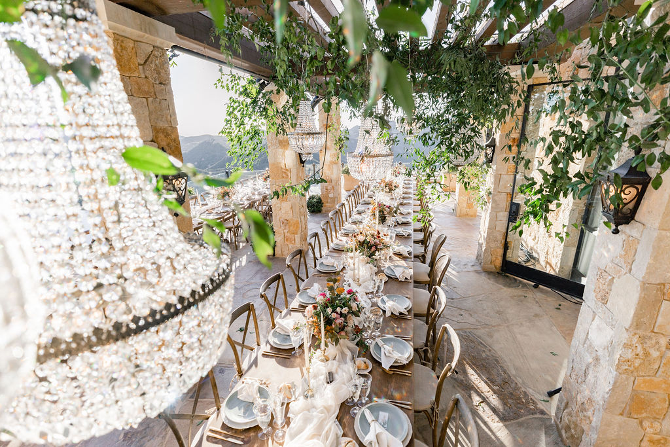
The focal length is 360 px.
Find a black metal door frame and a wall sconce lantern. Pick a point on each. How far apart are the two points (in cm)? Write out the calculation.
Black metal door frame: pixel (512, 218), depth: about 450.3 cm
Wall sconce lantern: pixel (625, 194), depth: about 195.7 cm
Difference in the image plane: about 65.6 cm
Depth difference = 450.3 - 195.7 = 254.6 cm
Straight-line distance = sqrt(difference in the image plane^2 + depth difference^2) = sqrt(65.6^2 + 254.6^2) = 262.9 cm
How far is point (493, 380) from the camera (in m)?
3.026
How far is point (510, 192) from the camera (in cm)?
444.2
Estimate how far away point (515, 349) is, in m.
3.347
